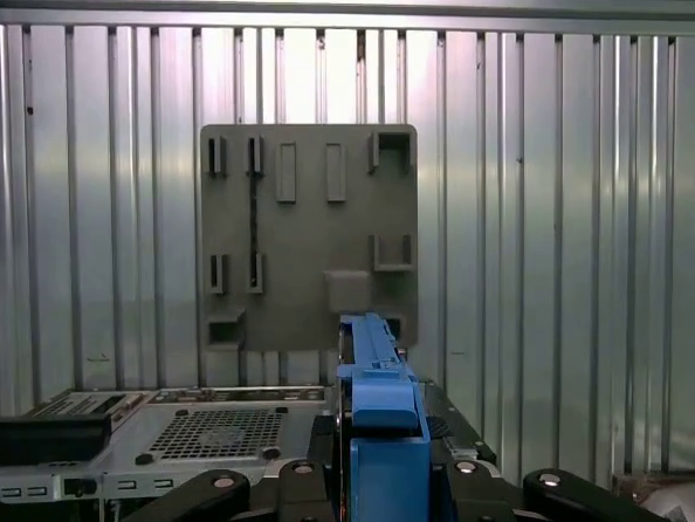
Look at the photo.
Question: The spot at pixel (47, 297) is how far from the camera?
Answer: 0.45 metres.

Question: Find the depth of the fixture plate near (309, 242).
Answer: 0.45 metres.

Question: How far back from the lens is the spot at pixel (490, 399)?
Answer: 0.47 metres.

Question: How far off is the fixture plate near (309, 242) from the spot at pixel (47, 297)?
Answer: 0.26 metres.

Question: Checking: how far is the spot at pixel (236, 190) from my camera right now?
Answer: 0.44 metres.

Question: Between the spot at pixel (21, 7) and the spot at pixel (122, 440), what's closest to the camera?
Answer: The spot at pixel (122, 440).

